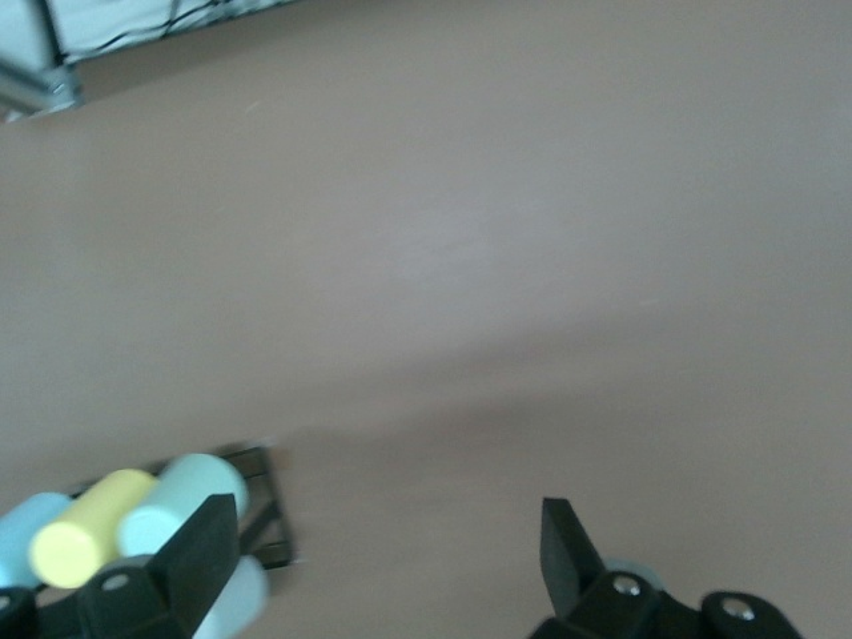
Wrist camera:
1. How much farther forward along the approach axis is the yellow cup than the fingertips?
232 millimeters
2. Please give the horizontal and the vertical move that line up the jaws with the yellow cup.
271 millimeters to the left / 147 millimeters down
